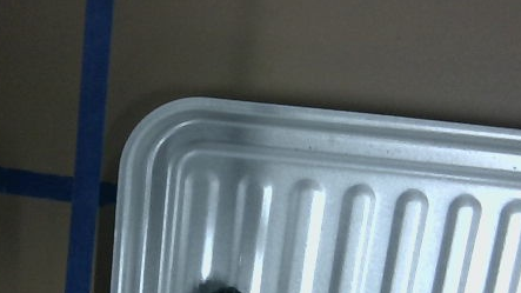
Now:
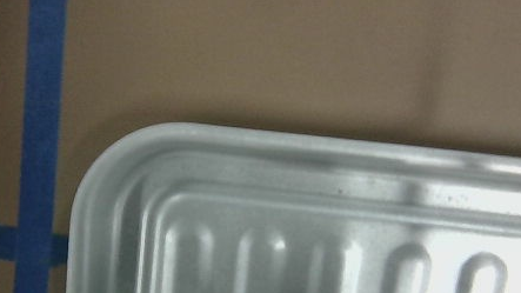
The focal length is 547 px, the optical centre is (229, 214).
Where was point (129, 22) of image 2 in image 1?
[158, 26]
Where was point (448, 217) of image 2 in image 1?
[386, 164]
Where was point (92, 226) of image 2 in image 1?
[132, 174]
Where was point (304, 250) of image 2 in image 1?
[284, 190]
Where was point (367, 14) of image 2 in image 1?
[327, 21]
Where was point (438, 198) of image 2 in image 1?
[379, 151]
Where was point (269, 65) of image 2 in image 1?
[259, 57]
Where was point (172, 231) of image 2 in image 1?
[189, 178]
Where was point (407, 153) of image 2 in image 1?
[356, 118]
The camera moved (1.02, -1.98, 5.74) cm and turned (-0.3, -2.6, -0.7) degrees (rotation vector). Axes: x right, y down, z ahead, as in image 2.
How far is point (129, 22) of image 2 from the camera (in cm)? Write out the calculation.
Same point in image 1: (158, 26)
Lens distortion: small
With the camera's turn undone = (158, 26) rotated by (0.3, 2.6, 0.7) degrees = (185, 23)
Shift in x = 185 - 129 = 56 px
Pixels from centre = 185 - 229 = -44 px
Depth = (focal length * move right - pixels from centre * move ahead) / shift = (547 * 1.02 - (-44) * 5.74) / 56 = (557.94 - (-252.56)) / 56 = 810.5 / 56 = 14.5 cm
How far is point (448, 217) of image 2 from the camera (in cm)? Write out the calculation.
Same point in image 1: (386, 164)
Lens distortion: small
With the camera's turn undone = (386, 164) rotated by (0.3, 2.6, 0.7) degrees = (414, 162)
Shift in y = 162 - 217 = -55 px
Pixels from centre = 162 - 214 = -52 px
Depth = (focal length * move down - pixels from centre * move ahead) / shift = (547 * (-1.98) - (-52) * 5.74) / (-55) = (-1083.06 - (-298.48)) / (-55) = -784.58 / (-55) = 14.3 cm
